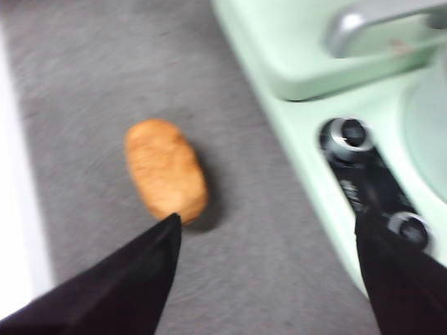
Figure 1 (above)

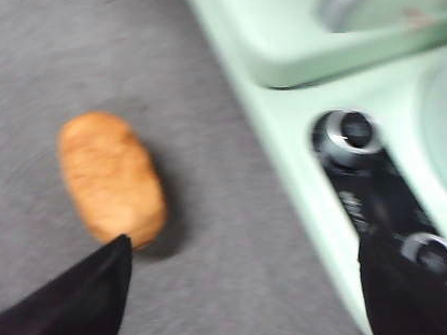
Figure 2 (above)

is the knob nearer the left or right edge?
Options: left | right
right
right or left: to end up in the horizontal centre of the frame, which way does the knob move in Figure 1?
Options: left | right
left
